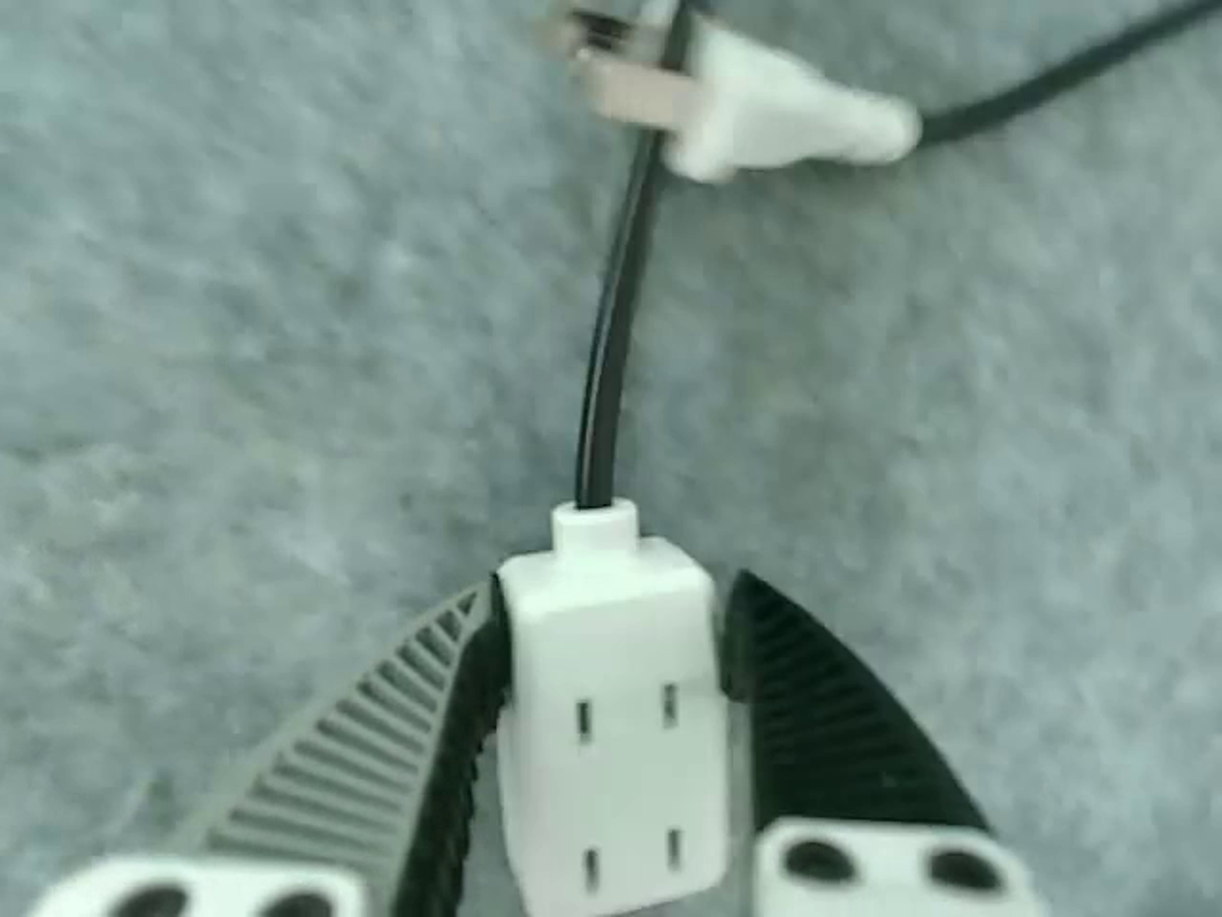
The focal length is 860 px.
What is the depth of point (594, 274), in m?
0.121
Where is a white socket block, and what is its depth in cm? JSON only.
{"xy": [613, 753], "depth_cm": 11.2}
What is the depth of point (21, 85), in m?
0.098
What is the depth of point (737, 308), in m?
0.128
